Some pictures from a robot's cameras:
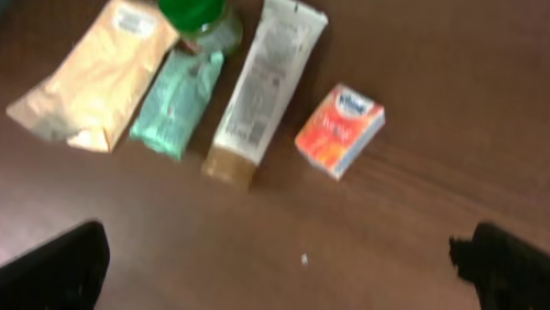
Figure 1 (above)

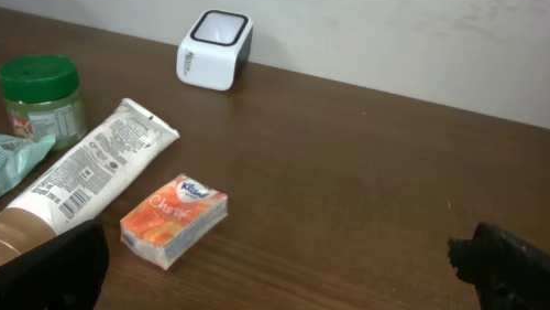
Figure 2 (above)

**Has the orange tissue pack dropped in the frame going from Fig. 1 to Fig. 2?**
Yes.

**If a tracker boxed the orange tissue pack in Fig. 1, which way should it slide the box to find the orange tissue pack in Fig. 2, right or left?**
Left.

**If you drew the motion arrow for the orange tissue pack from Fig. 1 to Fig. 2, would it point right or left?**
Left.

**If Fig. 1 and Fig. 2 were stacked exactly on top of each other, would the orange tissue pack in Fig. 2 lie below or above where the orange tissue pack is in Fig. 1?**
Below.

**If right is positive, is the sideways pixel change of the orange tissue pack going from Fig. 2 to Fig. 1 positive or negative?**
Positive.

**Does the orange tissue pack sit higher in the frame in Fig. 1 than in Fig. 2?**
Yes.

